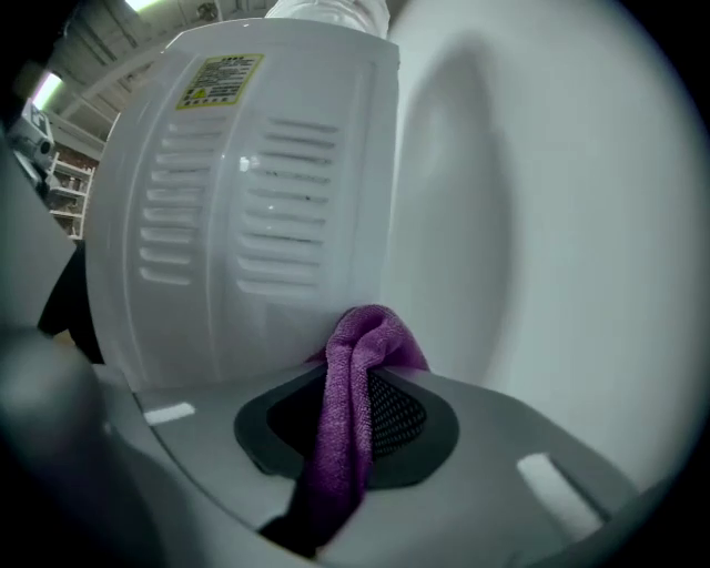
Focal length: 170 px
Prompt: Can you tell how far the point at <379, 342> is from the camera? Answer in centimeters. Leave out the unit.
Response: 9

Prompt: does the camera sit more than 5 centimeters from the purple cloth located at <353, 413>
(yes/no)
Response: yes

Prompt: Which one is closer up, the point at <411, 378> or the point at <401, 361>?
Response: point at <411, 378>

